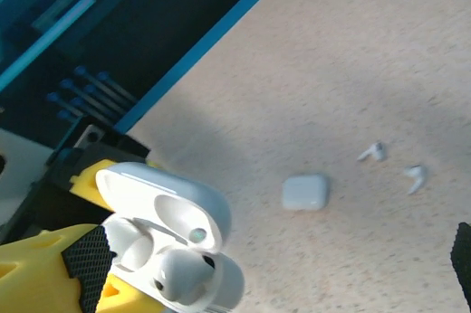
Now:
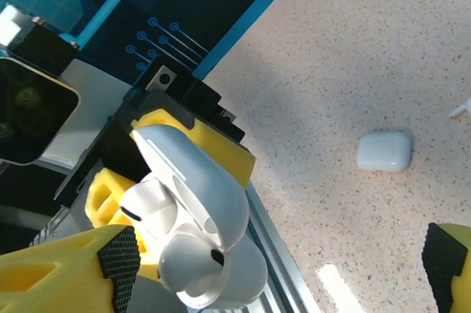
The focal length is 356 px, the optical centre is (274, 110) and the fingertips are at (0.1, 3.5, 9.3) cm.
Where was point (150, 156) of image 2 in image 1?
[127, 187]
